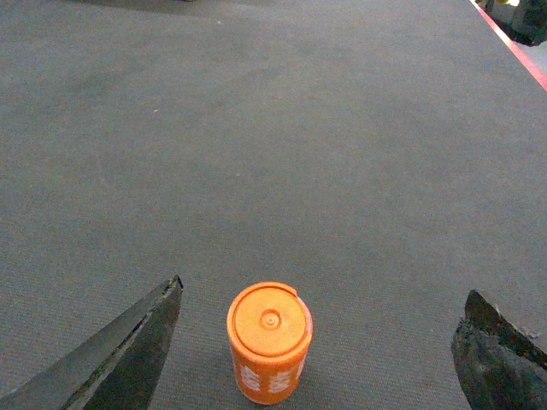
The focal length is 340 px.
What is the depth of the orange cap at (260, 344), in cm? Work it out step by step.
True span ≈ 4.2 cm
Edge pixels: (231, 350), (311, 335)
Span in the image = √((311 − 231)² + (350 − 335)²) = 81 px
Distance = focal length × true span / span in the image = 340 × 4.2 / 81 = 17.6 cm
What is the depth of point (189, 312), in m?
0.263
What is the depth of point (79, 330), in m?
0.248
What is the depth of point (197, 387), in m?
0.226
